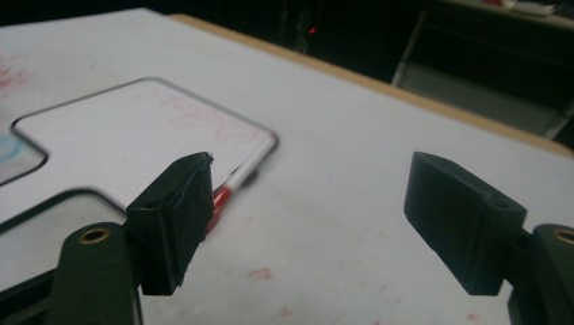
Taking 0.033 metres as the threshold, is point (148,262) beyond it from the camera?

yes

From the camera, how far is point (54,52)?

It's 0.398 metres away.

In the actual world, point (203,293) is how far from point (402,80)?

I get 1.689 metres.

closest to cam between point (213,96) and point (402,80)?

Point (213,96), by the look of it.

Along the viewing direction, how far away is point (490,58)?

Roughly 1.348 metres.

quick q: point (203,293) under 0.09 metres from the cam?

no

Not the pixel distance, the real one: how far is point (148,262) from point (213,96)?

Estimated: 0.316 metres.

